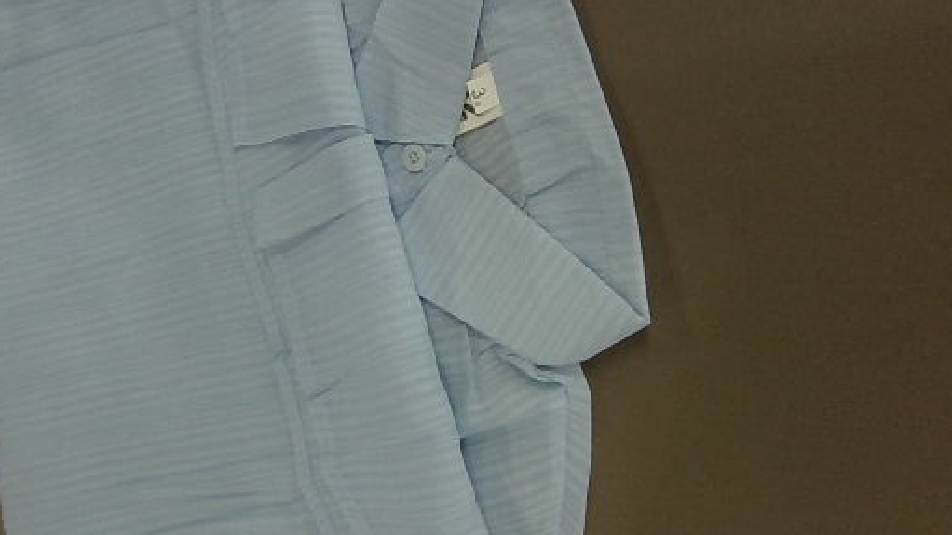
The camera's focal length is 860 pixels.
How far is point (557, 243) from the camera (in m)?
0.355
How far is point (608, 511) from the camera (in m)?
0.344
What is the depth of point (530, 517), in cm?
35.6
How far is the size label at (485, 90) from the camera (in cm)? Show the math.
True span ≈ 2.7 cm
Opposite edges: (478, 127), (490, 65)
Apparent span = √((490 − 478)² + (127 − 65)²) = 63 px
Depth = focal length × true span ÷ apparent span = 860 × 2.7 ÷ 63 = 36.9 cm
